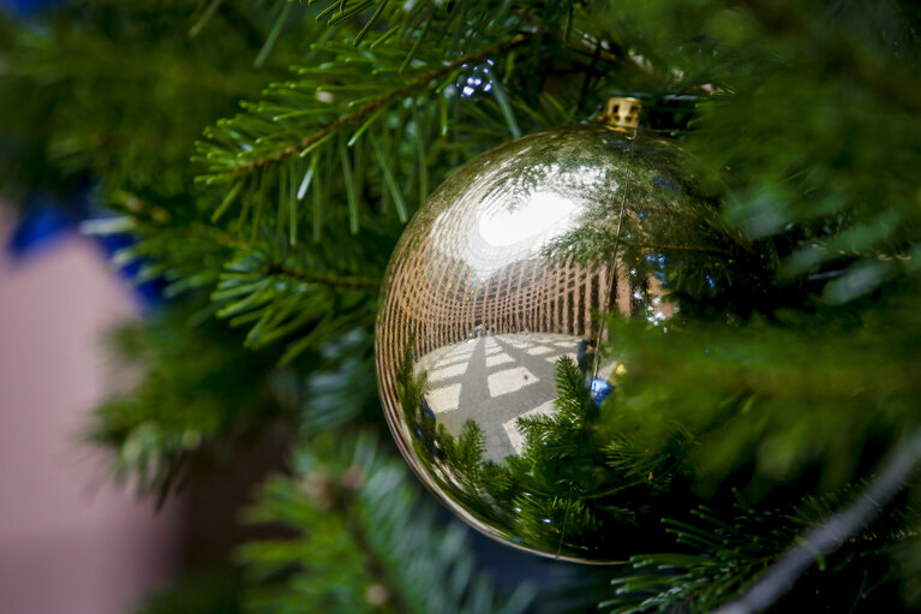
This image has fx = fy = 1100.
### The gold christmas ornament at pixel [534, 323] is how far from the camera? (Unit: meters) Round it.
0.23 m

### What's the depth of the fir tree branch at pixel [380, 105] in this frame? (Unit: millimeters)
291 mm

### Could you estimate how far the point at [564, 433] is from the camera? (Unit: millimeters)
234 mm

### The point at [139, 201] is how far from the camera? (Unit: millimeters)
378 mm

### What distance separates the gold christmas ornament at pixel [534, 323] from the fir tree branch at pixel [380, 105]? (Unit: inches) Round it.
4 in

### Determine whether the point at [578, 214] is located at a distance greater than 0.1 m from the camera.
yep

